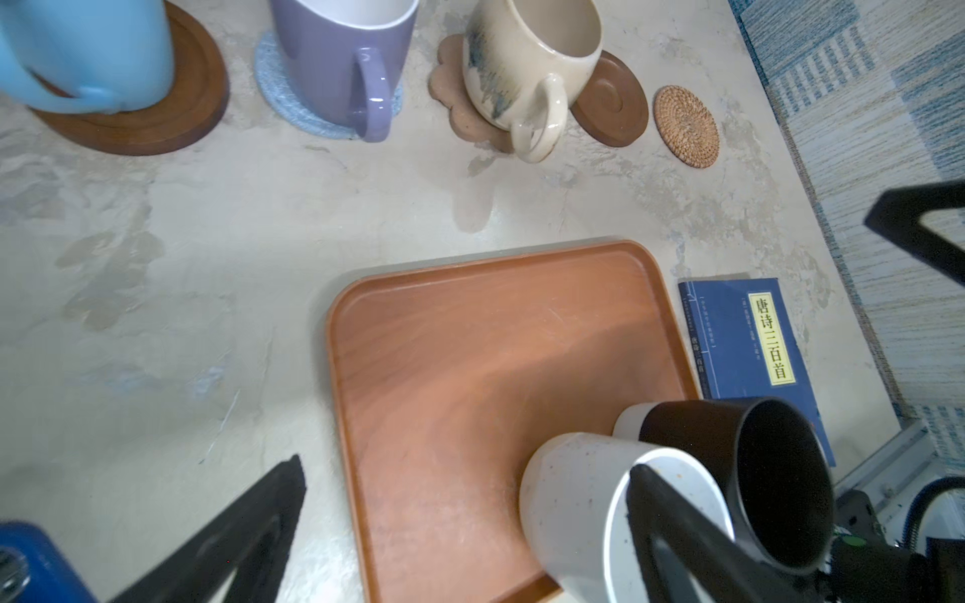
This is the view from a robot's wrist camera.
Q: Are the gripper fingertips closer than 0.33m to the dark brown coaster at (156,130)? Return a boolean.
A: True
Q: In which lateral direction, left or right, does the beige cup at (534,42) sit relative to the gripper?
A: right
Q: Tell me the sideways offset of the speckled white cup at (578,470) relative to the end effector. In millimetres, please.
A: 67 to the right
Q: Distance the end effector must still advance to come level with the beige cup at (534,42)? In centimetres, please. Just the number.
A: 20.7
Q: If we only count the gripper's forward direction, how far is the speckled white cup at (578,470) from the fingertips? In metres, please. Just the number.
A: 0.066
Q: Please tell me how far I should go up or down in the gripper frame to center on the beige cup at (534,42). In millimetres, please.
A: 125 up
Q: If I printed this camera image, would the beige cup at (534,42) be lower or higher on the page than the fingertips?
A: Higher
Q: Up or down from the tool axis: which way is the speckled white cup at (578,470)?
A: down
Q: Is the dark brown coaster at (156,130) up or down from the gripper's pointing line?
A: up
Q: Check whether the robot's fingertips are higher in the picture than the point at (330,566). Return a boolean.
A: True
